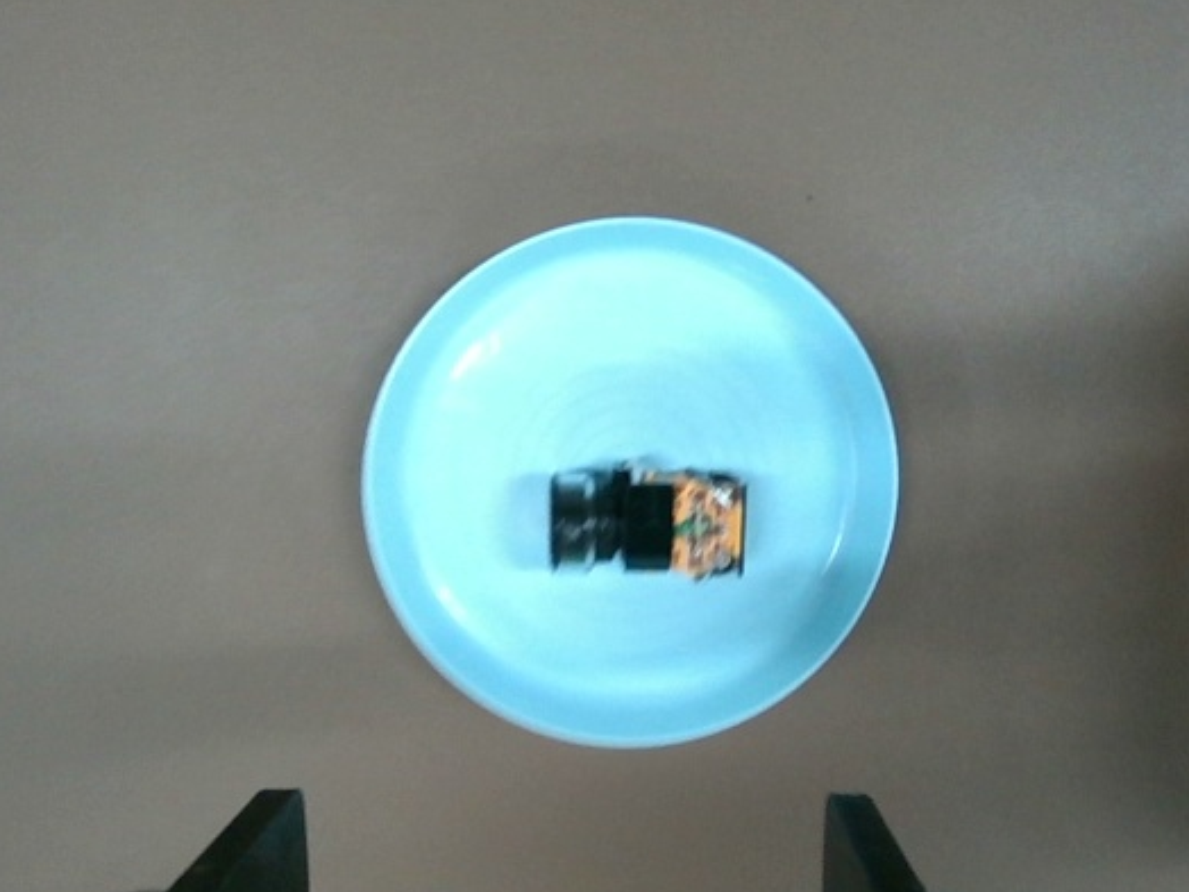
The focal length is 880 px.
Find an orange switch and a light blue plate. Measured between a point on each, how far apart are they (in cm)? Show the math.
Orange switch: pixel (652, 525), depth ≈ 29.6 cm
Light blue plate: pixel (498, 362), depth ≈ 31.3 cm
Offset in the image plane ≈ 7.9 cm
Depth offset = 31.3 - 29.6 = 1.7 cm
Straight-line distance = √(offset in the image plane² + depth offset²) = √(7.9² + 1.7²) = 8.1 cm
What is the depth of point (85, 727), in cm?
33.7
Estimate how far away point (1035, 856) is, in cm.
35.7
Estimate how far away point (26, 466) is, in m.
0.318
